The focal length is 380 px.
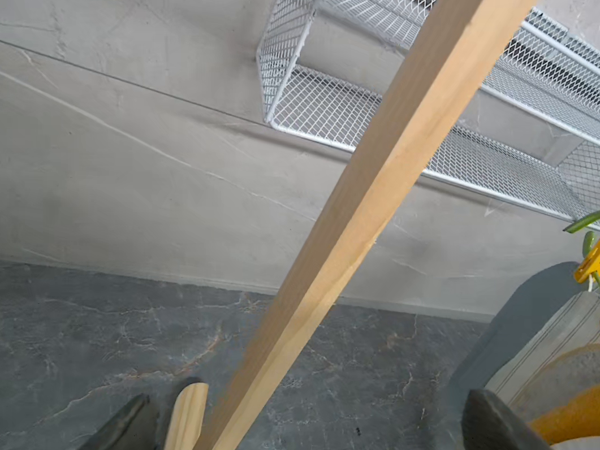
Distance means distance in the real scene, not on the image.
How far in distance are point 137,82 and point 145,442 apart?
330mm

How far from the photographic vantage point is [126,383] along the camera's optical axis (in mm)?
394

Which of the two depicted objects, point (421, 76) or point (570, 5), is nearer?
point (421, 76)

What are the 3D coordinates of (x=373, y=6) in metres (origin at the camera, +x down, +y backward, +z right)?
(-0.186, -0.333, 0.068)

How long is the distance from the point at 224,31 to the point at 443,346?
54.0 cm

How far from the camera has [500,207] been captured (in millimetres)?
563

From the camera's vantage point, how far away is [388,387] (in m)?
0.52

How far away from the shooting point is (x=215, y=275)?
52.3 cm

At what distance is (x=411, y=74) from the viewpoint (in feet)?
0.35

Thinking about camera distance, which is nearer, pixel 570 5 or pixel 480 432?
pixel 480 432

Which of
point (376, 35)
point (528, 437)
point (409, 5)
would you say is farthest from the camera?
point (376, 35)

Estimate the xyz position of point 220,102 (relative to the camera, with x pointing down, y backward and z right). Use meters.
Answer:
(-0.116, -0.376, -0.078)

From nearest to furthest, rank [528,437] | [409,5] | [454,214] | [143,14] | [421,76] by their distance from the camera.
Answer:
[528,437] < [421,76] < [143,14] < [409,5] < [454,214]

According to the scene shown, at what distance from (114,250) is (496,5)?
473mm

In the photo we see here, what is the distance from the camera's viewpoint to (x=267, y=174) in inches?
17.46

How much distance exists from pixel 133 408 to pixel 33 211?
41.1 centimetres

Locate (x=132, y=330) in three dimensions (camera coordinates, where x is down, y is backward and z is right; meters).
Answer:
(0.107, -0.430, -0.183)

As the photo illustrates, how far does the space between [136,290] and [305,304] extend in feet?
1.23

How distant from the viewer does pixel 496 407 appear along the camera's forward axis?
0.272 feet

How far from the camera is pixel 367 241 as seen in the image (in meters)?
0.13

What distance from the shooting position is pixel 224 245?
50.1 centimetres

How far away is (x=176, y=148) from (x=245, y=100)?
89 mm

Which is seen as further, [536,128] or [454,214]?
[454,214]
